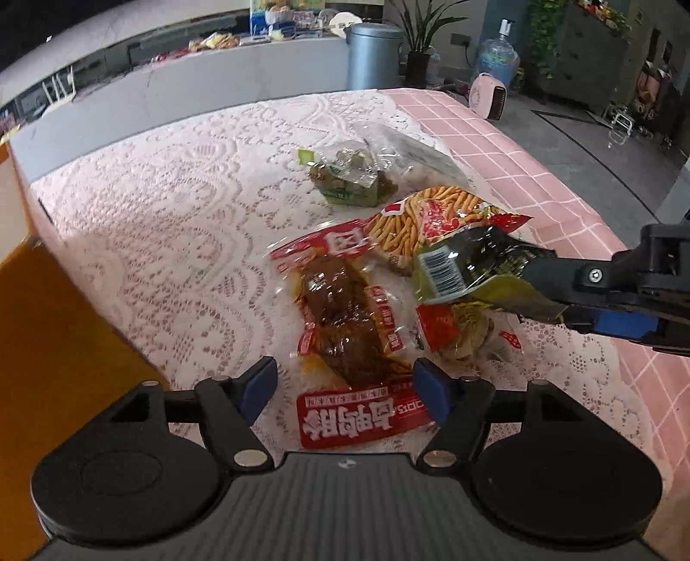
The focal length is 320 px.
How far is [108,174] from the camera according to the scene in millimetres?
271

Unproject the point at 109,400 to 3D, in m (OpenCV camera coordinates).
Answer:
(-0.105, 0.050, 0.109)

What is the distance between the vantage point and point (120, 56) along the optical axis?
1.029m

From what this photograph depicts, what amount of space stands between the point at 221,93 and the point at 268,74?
243mm

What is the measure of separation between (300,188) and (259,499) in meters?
0.235

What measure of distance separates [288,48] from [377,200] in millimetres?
1437

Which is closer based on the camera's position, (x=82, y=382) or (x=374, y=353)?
(x=82, y=382)

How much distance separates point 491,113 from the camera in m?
1.297

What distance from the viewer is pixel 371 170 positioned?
0.200 meters

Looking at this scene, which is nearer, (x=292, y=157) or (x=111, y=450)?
(x=111, y=450)

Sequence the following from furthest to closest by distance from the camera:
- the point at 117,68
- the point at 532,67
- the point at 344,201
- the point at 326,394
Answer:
the point at 532,67
the point at 117,68
the point at 344,201
the point at 326,394

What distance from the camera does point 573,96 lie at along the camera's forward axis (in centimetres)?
178.1

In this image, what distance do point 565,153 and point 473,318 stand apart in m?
1.712

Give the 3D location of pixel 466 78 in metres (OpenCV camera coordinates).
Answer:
(0.831, -1.433, 1.748)

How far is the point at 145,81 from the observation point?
3.323 ft

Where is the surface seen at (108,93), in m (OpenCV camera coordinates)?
(-1.072, -0.880, 0.952)

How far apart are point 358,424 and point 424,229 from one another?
0.106 m

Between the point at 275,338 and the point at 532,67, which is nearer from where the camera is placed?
the point at 275,338

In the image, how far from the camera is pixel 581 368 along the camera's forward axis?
0.549 ft

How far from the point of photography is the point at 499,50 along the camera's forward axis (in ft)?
4.789

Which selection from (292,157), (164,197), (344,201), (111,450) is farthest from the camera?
(292,157)

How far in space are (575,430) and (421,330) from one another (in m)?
0.103

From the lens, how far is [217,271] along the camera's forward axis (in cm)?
19.5
